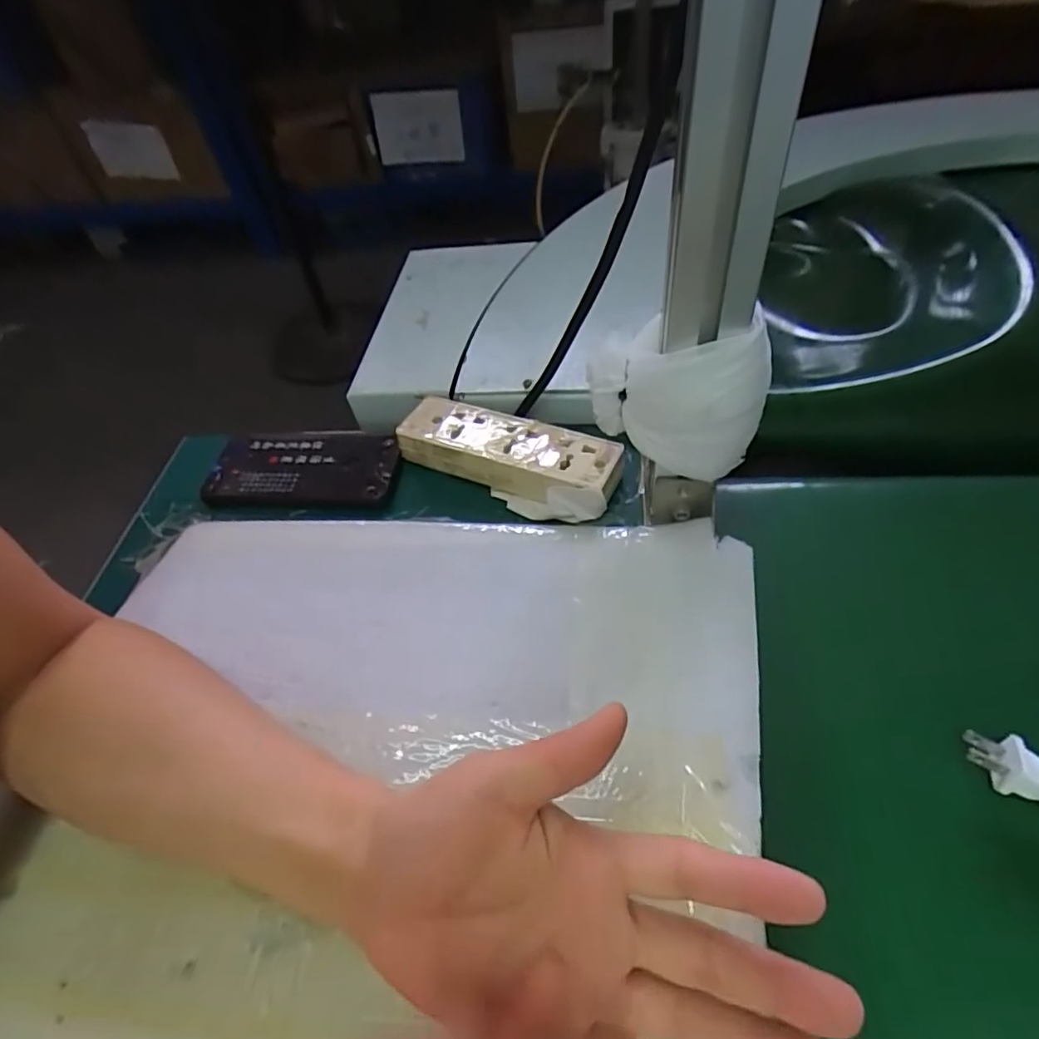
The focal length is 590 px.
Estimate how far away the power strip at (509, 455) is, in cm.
44.6
